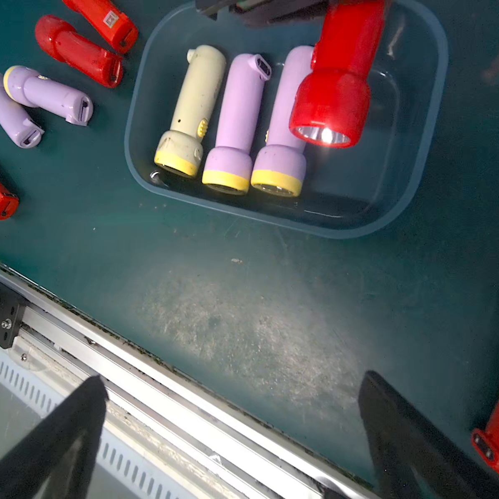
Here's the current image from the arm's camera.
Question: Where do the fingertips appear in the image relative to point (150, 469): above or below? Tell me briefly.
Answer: The fingertips appear above point (150, 469) in the image.

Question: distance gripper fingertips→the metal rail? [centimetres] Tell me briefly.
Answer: About 26.2 cm.

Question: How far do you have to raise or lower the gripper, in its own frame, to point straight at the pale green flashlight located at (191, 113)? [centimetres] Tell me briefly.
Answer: Shift 6.7 cm up.

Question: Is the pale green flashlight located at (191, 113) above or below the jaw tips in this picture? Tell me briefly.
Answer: The pale green flashlight located at (191, 113) appears above the jaw tips in the picture.

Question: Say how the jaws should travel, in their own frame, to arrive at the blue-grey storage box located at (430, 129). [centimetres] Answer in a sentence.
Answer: Go 13.5 cm to the right, 6.5 cm up and 13.2 cm forward.

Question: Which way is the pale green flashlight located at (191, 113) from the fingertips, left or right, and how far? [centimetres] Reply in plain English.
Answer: Roughly 3.4 cm to the left for the pale green flashlight located at (191, 113).

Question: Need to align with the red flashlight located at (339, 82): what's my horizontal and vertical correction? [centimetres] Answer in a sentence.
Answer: 6.9 cm to the right and 9.1 cm up should do it.

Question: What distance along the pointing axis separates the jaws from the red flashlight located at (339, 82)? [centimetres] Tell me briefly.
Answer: 12.9 cm ahead.

